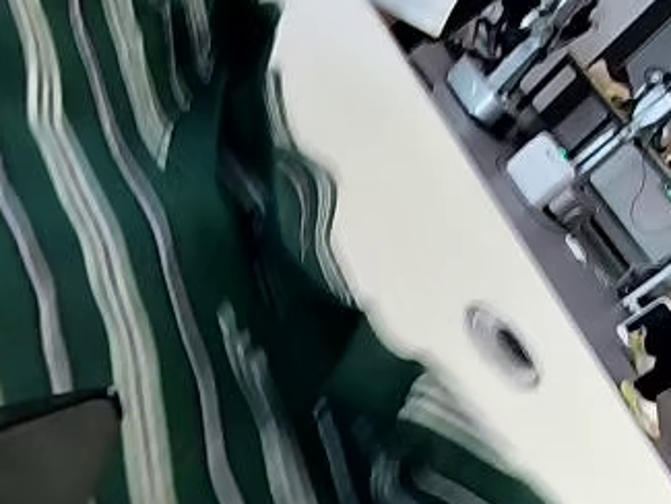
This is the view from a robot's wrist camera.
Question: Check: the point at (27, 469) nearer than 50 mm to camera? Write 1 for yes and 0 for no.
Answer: 0

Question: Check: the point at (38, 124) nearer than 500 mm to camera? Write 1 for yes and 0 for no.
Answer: 1

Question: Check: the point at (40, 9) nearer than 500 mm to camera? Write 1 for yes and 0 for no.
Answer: 1

